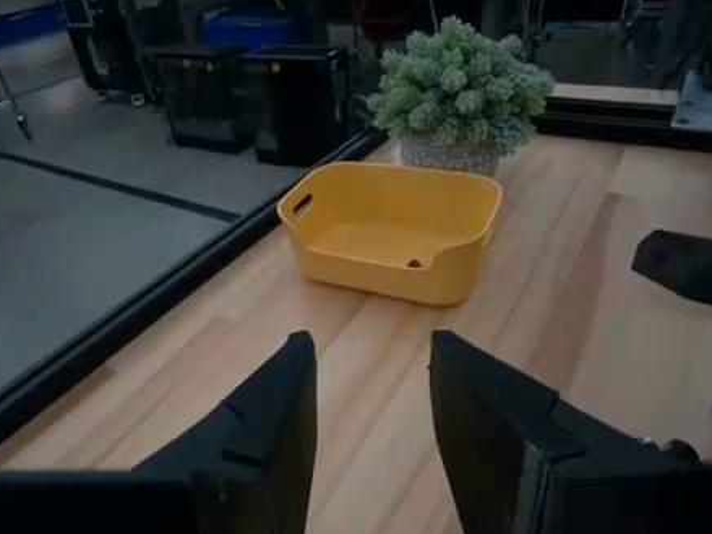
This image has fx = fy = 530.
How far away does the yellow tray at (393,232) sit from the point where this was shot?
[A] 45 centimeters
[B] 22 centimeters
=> [A]
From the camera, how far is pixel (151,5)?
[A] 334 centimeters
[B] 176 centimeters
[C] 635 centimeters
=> [A]
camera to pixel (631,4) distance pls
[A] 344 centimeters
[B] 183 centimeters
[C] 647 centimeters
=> [A]
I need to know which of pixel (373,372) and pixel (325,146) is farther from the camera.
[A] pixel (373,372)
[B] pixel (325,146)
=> [B]
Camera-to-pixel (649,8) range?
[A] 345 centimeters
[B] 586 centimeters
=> [A]
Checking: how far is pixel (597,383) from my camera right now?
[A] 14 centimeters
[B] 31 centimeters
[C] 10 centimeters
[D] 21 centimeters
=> [B]
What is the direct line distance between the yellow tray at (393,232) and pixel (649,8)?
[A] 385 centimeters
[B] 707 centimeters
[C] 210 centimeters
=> [A]
